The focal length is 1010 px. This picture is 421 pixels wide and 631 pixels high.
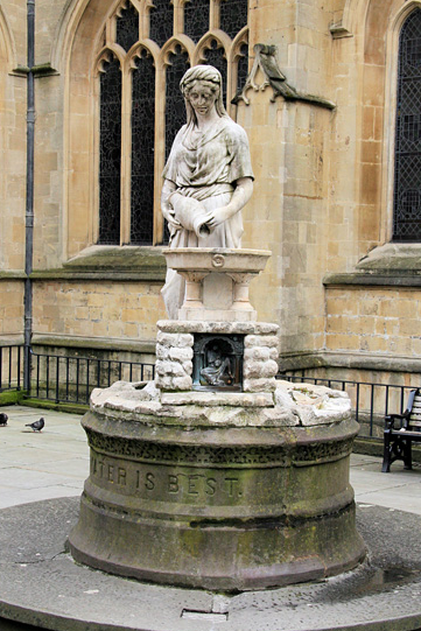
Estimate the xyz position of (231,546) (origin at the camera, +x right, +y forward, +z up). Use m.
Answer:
(0.12, 5.94, -1.36)

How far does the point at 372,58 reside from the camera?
13322mm

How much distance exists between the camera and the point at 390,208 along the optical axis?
13464 millimetres

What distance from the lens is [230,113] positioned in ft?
47.1

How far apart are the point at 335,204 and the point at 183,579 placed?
27.4ft

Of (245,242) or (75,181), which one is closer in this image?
(245,242)

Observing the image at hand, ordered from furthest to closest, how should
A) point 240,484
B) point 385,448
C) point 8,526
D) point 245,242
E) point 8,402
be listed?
1. point 8,402
2. point 245,242
3. point 385,448
4. point 8,526
5. point 240,484

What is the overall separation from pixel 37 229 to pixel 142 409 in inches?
432

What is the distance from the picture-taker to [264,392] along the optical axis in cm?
659

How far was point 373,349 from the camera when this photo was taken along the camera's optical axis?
13137 mm

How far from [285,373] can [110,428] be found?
262 inches

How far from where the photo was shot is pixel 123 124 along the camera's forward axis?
16215 millimetres

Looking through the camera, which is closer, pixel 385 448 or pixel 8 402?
pixel 385 448

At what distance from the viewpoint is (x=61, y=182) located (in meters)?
16.4

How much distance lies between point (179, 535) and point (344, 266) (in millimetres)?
7980

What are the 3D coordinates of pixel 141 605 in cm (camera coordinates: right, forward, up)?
(-38, 557, -161)

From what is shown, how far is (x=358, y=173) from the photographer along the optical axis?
13.4 meters

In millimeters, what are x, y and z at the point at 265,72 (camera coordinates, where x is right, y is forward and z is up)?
(687, 12632, 3041)

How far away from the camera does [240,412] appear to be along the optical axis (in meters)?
6.12

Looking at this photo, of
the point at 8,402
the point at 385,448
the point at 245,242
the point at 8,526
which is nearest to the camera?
the point at 8,526

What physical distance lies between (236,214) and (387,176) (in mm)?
6894

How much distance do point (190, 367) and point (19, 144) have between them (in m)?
11.0

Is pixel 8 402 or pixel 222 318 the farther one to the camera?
pixel 8 402
